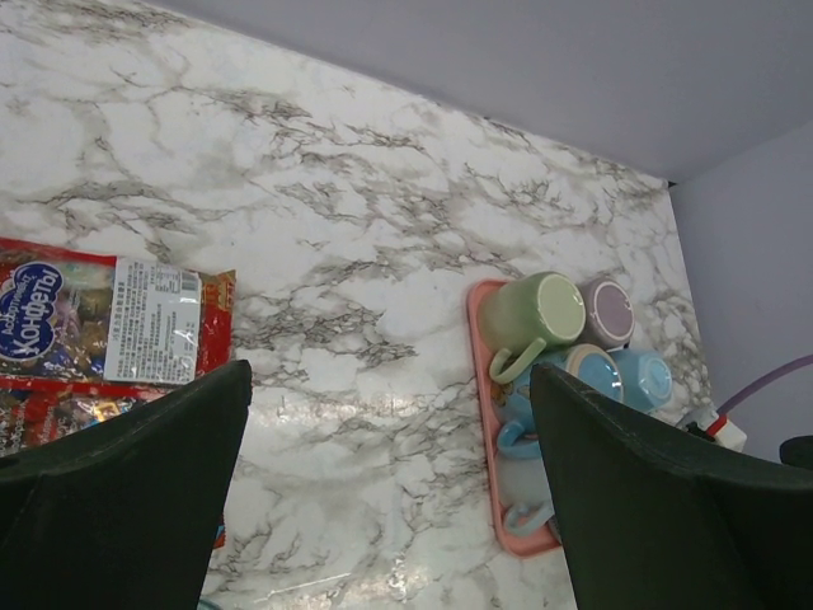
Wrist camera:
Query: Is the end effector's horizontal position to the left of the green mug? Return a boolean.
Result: True
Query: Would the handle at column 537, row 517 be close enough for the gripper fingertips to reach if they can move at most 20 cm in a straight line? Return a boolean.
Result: False
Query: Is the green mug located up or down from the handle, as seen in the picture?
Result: up
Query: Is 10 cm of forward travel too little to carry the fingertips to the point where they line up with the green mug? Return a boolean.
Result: True
